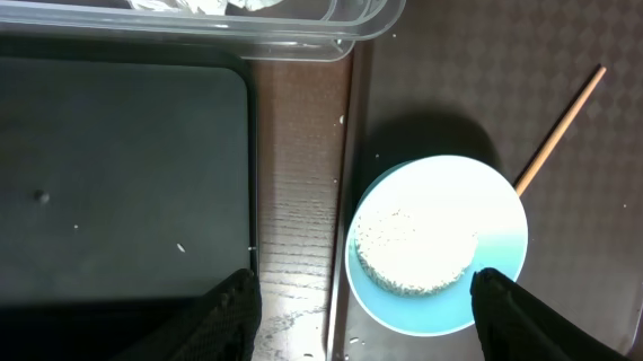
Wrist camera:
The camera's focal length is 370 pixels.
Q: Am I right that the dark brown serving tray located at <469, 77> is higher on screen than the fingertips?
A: yes
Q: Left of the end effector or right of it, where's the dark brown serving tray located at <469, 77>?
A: right
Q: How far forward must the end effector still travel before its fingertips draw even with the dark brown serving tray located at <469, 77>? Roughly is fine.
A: 19 cm
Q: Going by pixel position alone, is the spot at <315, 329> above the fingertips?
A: no
